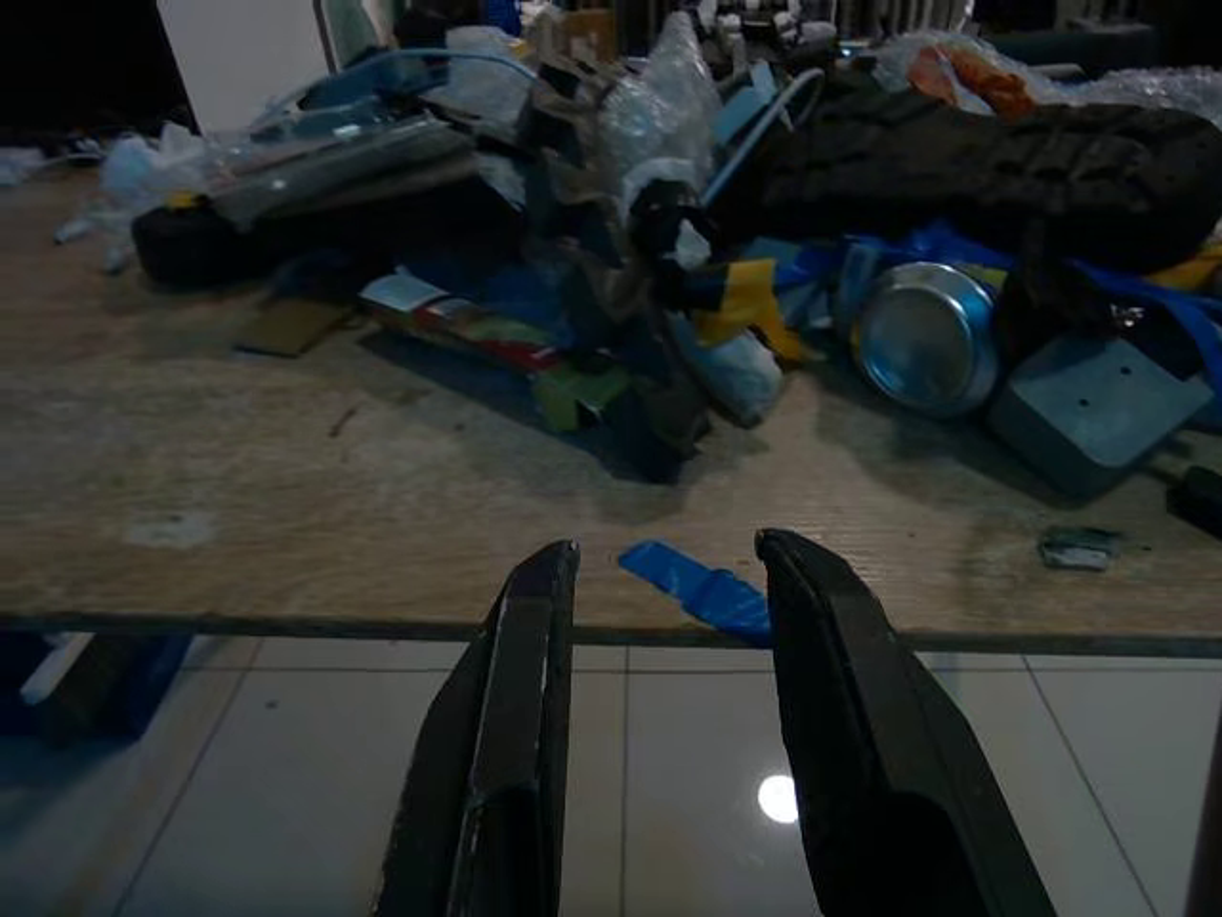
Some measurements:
Width-wise, the shiny can at 930,333 comes in at 56 millimeters.
Between the shiny can at 930,333 and the small blue scrap at 695,587, the one closer to the camera is the small blue scrap.
